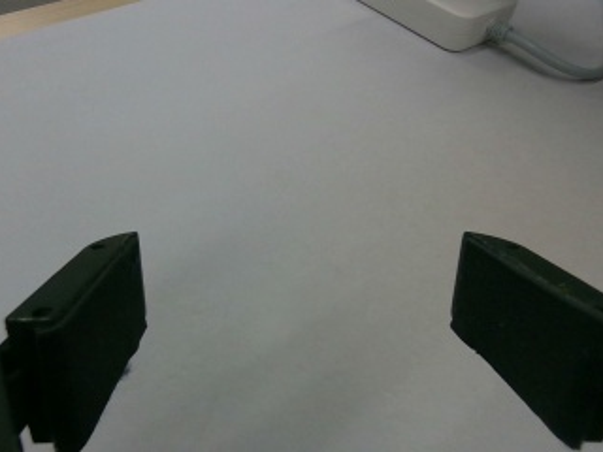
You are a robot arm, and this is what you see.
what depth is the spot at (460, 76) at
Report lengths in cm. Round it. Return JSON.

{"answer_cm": 33}

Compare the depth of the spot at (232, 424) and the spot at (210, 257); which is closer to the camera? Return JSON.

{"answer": "spot at (232, 424)"}

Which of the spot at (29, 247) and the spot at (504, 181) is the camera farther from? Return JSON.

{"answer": "spot at (504, 181)"}

